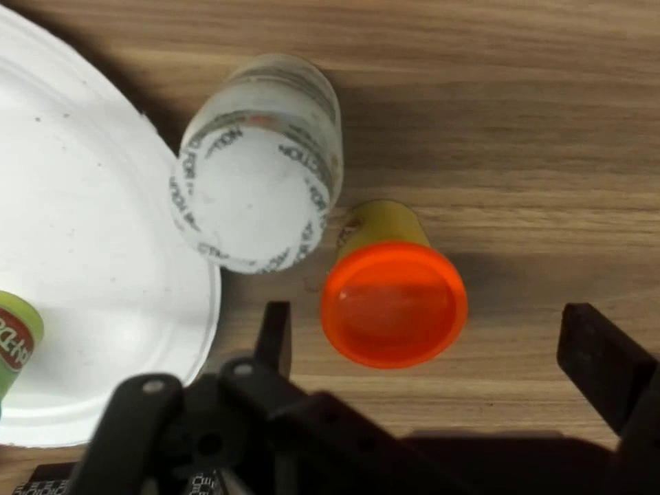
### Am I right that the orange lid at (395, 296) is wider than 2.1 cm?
Yes.

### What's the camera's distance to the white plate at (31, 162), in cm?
Roughly 20.2 cm.

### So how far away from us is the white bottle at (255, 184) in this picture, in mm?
It's roughly 120 mm from the lens.

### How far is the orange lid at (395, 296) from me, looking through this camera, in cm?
The orange lid at (395, 296) sits about 17.5 cm away.

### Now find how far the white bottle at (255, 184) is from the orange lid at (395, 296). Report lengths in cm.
Somewhere around 7.5 cm.

